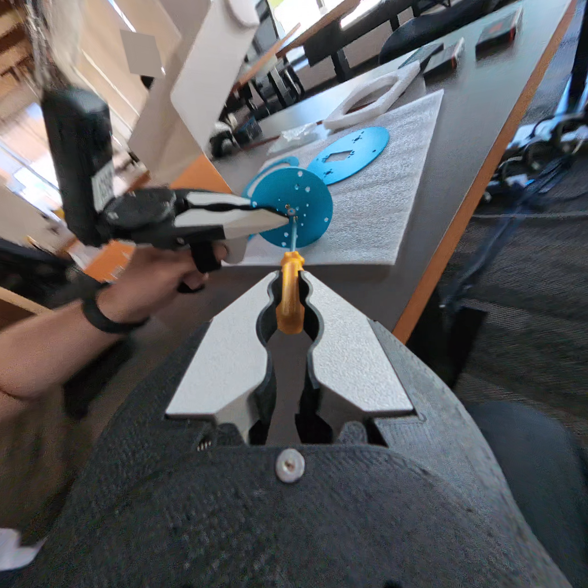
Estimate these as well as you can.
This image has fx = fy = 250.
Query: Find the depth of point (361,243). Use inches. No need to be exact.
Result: It's about 9 in away.
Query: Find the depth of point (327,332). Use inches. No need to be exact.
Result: It's about 4 in away.
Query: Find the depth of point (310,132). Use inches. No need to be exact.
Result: It's about 18 in away.
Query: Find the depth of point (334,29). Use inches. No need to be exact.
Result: It's about 44 in away.
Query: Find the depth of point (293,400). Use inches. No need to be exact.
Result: It's about 7 in away.
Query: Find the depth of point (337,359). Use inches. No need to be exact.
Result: It's about 3 in away.
